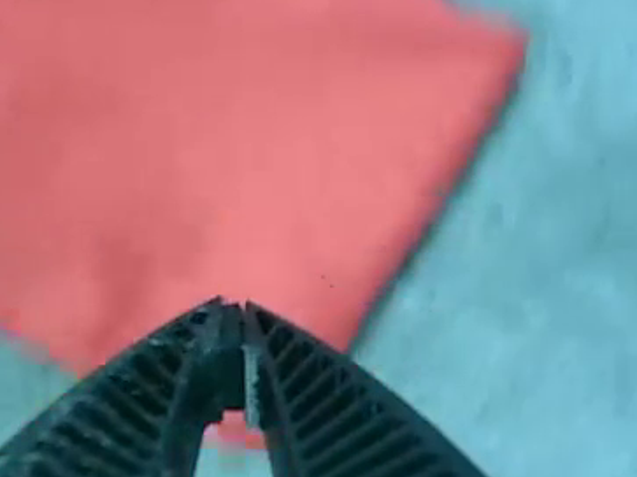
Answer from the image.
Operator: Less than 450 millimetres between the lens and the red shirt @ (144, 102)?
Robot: Yes
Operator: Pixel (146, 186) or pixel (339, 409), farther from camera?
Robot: pixel (146, 186)
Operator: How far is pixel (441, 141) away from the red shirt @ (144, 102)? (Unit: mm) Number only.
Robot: 87
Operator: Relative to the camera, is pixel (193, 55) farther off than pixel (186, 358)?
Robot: Yes
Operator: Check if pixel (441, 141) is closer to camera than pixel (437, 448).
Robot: No
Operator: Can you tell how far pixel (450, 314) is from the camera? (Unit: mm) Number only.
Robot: 245
